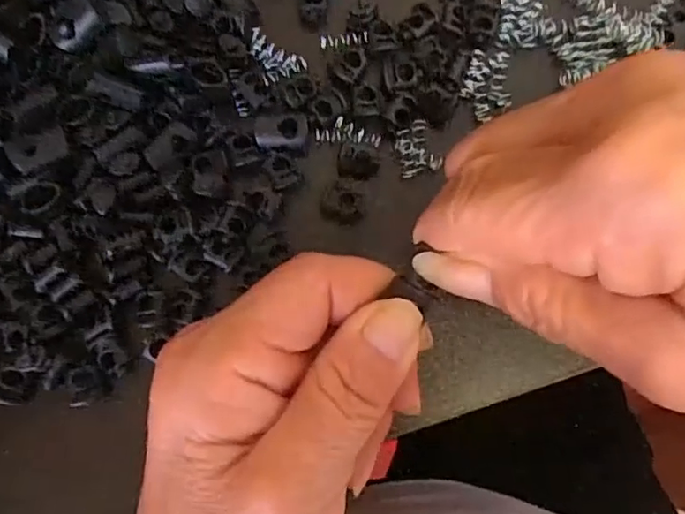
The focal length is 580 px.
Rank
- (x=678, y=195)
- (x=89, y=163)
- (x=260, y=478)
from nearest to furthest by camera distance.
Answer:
(x=678, y=195)
(x=260, y=478)
(x=89, y=163)

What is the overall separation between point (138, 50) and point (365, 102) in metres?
0.087

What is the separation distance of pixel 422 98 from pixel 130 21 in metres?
0.113

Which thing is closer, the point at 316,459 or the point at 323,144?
the point at 316,459

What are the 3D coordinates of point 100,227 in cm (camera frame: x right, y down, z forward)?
(-8.7, -1.1, 20.8)

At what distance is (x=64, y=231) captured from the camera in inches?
8.19

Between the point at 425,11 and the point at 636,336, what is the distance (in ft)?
0.526

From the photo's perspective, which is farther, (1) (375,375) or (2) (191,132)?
(2) (191,132)

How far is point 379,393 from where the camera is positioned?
0.150 meters

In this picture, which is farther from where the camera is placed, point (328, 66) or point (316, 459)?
point (328, 66)

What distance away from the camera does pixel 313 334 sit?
153 millimetres

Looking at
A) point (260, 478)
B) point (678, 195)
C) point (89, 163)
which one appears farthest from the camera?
point (89, 163)

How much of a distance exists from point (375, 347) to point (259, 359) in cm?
3.0

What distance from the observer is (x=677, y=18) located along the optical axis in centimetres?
23.3

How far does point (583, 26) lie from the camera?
0.754ft

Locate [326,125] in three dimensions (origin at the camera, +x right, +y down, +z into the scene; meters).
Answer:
(-0.006, -0.050, 0.221)

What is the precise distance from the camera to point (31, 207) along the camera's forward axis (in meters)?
0.208

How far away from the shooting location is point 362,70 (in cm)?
22.5

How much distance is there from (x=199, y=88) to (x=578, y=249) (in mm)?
158

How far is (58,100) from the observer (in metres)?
0.212

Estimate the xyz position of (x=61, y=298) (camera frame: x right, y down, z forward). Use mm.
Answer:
(-100, 15, 206)

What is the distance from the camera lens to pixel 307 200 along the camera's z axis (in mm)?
217

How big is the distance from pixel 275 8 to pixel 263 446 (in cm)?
16.8
